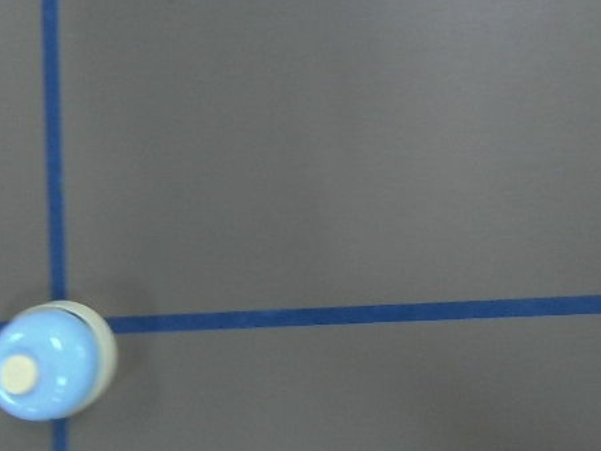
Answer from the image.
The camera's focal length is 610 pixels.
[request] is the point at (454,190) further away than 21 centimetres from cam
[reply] Yes.
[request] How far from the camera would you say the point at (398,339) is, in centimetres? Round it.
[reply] 34 centimetres.
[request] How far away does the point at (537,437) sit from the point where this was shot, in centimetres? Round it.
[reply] 33 centimetres.
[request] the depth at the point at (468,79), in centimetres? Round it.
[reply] 33 centimetres.
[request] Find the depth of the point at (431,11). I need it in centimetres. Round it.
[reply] 33 centimetres.
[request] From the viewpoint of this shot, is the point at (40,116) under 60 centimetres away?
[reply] Yes.
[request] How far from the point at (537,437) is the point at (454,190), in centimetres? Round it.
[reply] 14 centimetres.
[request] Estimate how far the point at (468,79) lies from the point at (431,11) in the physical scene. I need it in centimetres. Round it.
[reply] 4 centimetres.
